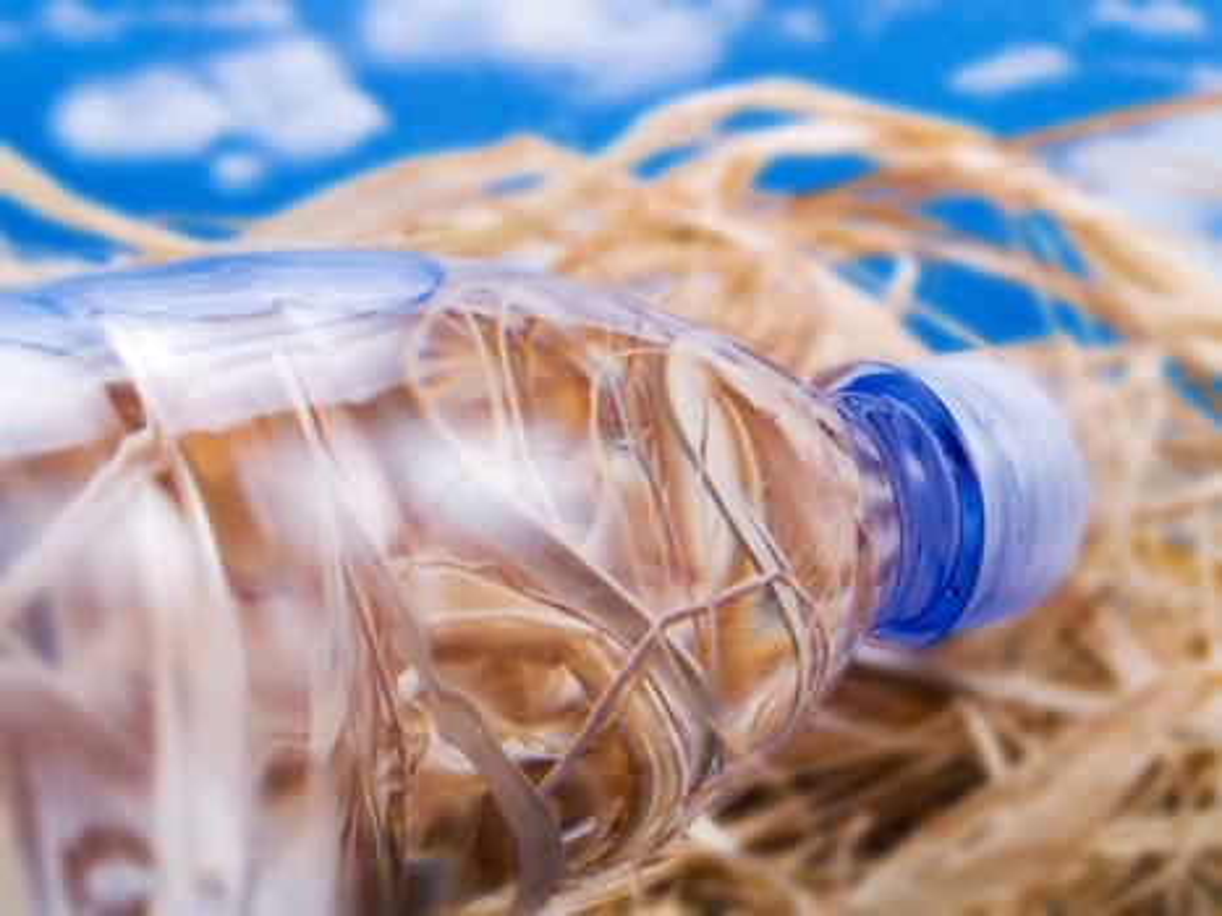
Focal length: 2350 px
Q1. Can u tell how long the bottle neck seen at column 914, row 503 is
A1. Approximately 1.3 in

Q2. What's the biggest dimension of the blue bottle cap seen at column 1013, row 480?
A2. Approximately 1.1 in

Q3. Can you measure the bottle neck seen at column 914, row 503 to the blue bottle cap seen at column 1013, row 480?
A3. Approximately 0.5 in

